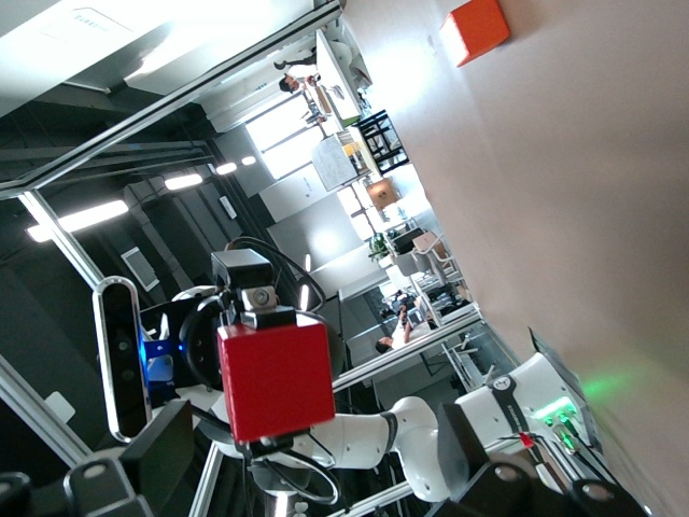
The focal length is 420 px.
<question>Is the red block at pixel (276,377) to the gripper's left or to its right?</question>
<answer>left</answer>
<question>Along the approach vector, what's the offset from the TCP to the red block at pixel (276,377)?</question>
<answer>Looks like 0.079 meters.</answer>
